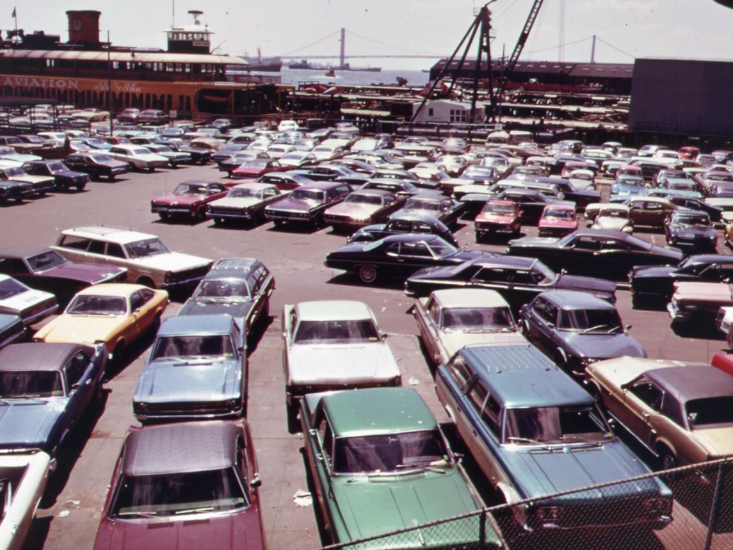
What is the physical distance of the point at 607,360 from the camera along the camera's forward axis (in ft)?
35.6

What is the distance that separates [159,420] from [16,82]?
7461 centimetres

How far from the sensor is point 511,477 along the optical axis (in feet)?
24.4

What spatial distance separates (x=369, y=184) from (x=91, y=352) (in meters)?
17.3

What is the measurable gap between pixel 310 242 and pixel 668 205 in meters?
12.7

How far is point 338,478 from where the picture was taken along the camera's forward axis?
719 centimetres

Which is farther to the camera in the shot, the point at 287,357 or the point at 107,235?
the point at 107,235

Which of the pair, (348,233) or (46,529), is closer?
(46,529)

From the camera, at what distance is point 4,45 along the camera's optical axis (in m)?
76.6

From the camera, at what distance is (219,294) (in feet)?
44.5

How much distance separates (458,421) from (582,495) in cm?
236

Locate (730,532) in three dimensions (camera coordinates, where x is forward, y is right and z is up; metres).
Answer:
(7.10, 3.61, -2.55)

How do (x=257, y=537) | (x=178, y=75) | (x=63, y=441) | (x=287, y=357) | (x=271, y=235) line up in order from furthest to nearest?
1. (x=178, y=75)
2. (x=271, y=235)
3. (x=287, y=357)
4. (x=63, y=441)
5. (x=257, y=537)

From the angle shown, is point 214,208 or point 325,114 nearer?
point 214,208

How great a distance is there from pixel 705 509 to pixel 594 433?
1.38 metres

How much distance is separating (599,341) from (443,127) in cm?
4919

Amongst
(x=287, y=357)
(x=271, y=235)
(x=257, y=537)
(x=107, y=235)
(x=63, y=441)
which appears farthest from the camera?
(x=271, y=235)

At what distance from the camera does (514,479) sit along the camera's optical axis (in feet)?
24.2

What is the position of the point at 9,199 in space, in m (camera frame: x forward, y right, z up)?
(27.19, -13.91, 2.94)

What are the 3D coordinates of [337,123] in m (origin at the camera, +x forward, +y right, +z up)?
(61.61, -2.52, 13.23)

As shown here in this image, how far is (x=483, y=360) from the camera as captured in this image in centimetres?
933

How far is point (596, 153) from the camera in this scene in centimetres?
4495

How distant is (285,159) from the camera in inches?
1409
